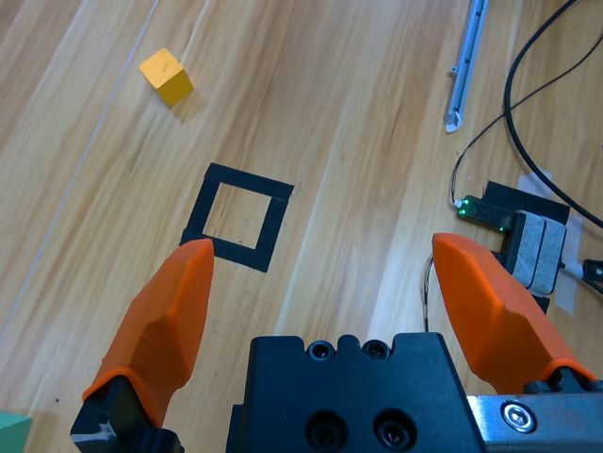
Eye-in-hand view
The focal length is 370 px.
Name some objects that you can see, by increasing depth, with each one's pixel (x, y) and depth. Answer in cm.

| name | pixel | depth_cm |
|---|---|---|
| metal rail | [553, 423] | 6.6 |
| black tape square | [259, 259] | 40.0 |
| yellow cube | [169, 78] | 41.5 |
| metal rail | [463, 72] | 42.3 |

